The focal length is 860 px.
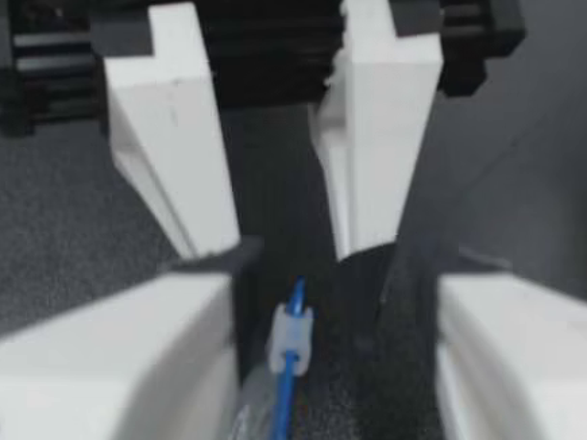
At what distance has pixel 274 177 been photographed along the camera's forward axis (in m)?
0.398

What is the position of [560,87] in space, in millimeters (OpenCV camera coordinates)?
(136, -68, 434)

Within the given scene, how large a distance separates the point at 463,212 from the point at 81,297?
172 mm

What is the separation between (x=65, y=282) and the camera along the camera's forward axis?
36.5 cm

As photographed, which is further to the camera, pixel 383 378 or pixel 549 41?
pixel 549 41

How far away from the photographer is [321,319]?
359mm

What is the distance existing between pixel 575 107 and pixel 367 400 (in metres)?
0.191

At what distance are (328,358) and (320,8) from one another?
7.07 inches

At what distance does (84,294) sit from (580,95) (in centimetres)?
26.1

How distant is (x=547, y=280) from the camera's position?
1.227 ft

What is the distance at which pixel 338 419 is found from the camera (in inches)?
13.23

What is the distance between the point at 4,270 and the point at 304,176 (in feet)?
0.449

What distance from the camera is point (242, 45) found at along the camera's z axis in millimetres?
203

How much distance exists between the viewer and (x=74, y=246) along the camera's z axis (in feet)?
1.228

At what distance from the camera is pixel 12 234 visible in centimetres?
37.7

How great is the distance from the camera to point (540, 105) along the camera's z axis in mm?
427

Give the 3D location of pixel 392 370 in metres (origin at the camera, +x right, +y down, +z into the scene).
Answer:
(0.040, 0.061, 0.348)

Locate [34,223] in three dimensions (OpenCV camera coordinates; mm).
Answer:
(-113, 1, 380)

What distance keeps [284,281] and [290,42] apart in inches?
6.98
